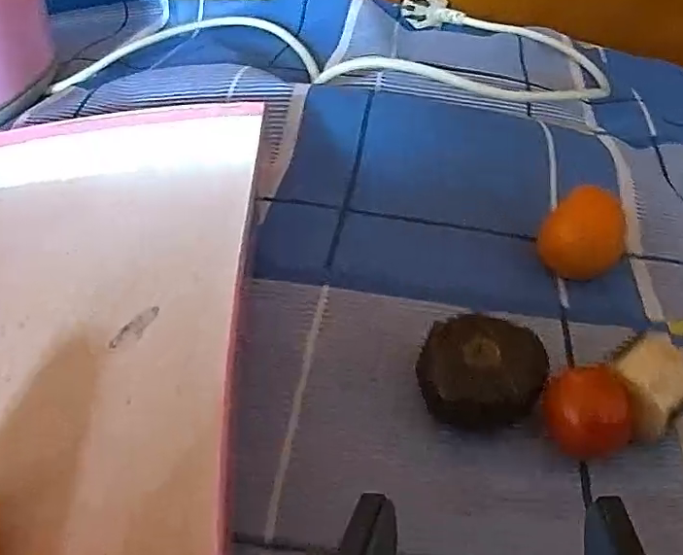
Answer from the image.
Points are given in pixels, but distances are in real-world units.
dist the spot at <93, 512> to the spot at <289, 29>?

roughly 36.6cm

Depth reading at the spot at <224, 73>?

roughly 32.3cm

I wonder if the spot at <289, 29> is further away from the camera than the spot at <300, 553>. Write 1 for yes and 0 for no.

1

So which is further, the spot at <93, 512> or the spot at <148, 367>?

the spot at <148, 367>

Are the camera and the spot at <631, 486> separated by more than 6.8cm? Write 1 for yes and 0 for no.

1

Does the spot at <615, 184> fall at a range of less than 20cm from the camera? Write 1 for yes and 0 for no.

0

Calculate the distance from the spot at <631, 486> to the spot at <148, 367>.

roughly 16.1cm

